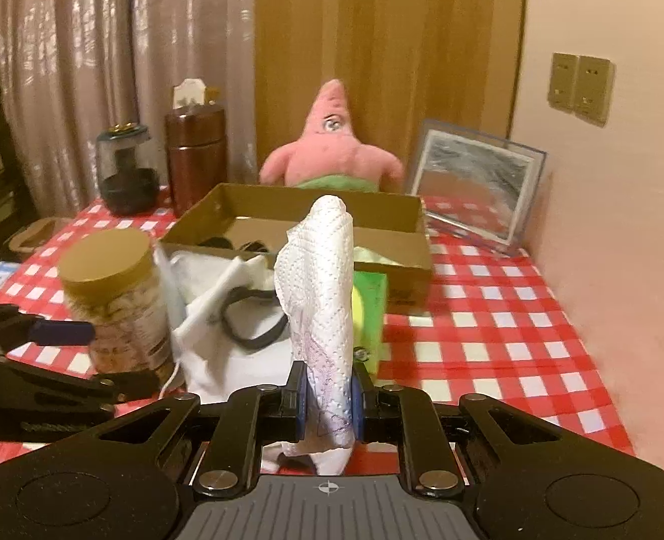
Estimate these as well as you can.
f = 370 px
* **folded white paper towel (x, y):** <321, 316>
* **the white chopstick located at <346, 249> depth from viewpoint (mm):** not in frame
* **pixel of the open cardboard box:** <394, 228>
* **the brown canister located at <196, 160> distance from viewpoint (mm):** 574
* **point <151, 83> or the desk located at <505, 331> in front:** desk located at <505, 331>
